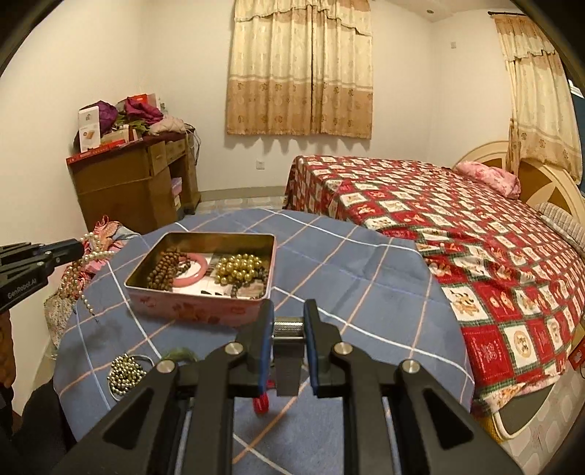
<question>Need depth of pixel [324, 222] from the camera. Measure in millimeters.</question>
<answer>494 mm</answer>
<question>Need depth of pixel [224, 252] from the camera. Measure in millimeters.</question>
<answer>394 mm</answer>
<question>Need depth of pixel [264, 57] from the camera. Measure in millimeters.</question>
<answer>1577 mm</answer>
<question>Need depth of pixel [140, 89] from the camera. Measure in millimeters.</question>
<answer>1511 mm</answer>
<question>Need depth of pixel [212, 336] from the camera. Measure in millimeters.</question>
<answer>249 mm</answer>
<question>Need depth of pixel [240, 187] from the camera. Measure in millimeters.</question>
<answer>2377 mm</answer>
